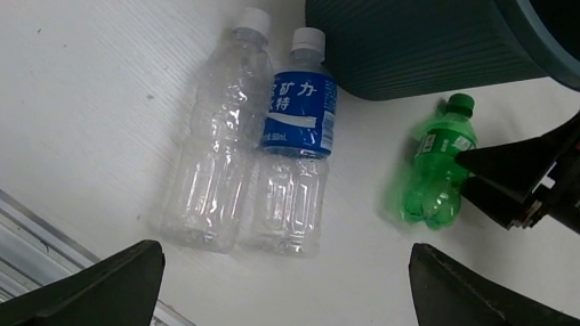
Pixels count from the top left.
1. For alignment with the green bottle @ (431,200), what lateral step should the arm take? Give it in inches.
Right 5.5 in.
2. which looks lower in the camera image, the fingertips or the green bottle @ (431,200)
The fingertips.
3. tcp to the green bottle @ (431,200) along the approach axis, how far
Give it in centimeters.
Approx. 21.5 cm.
